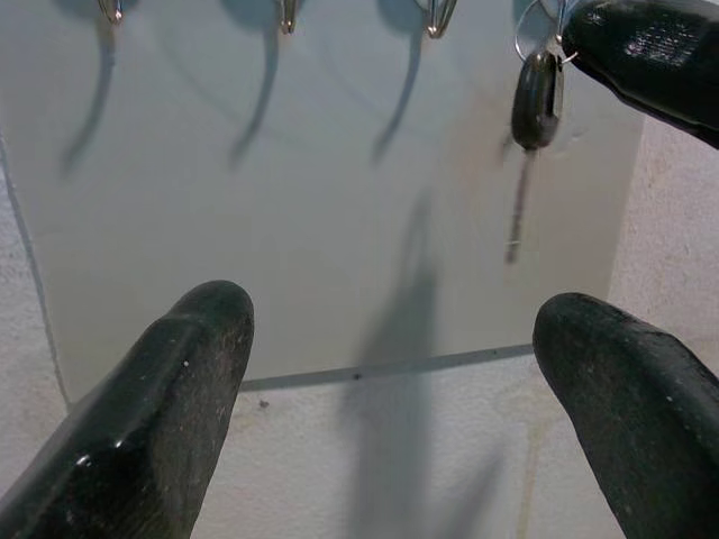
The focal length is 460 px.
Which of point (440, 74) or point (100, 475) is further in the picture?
point (440, 74)

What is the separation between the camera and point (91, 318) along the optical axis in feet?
0.671

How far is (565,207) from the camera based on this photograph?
0.825 ft

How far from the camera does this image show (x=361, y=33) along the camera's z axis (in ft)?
0.640

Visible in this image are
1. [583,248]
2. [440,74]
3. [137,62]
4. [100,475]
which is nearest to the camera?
[100,475]

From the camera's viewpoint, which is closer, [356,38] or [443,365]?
[356,38]

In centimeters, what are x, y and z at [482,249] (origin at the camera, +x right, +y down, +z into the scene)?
(6.4, -1.2, 24.6)

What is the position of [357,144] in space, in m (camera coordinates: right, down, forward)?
(-0.003, -0.059, 0.210)

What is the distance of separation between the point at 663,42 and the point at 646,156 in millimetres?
159

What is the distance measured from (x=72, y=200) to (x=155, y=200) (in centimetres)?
3.2

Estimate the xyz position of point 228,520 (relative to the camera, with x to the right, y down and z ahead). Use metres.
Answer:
(-0.078, 0.144, 0.261)

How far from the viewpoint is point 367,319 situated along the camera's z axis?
0.795 feet

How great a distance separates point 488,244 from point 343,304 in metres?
0.085

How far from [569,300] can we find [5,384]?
23.8cm

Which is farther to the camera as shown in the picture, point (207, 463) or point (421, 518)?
point (421, 518)

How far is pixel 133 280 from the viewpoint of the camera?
0.203 m

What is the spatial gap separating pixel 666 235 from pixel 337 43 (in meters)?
0.232

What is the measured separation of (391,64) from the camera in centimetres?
20.2

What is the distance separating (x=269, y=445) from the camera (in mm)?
253

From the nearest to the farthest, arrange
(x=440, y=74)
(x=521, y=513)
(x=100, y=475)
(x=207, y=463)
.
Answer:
(x=100, y=475), (x=207, y=463), (x=440, y=74), (x=521, y=513)

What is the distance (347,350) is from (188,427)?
7.11 inches

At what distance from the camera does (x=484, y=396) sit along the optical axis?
284 millimetres

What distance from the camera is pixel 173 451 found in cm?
6.3
